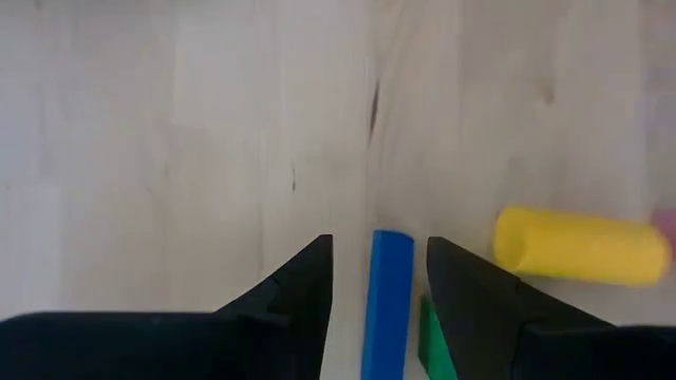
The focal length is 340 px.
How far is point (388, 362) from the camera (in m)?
0.144
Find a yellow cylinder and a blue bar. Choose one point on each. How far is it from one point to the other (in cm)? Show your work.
Yellow cylinder: at (580, 246), depth ≈ 13.8 cm
Blue bar: at (388, 304), depth ≈ 14.4 cm
Gap in the image plane ≈ 8.1 cm
Depth gap = 14.4 - 13.8 = 0.6 cm
Total distance = √(gap in the image plane² + depth gap²) = √(8.1² + 0.6²) = 8.1 cm
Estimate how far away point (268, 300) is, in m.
0.065
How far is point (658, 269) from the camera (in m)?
0.138
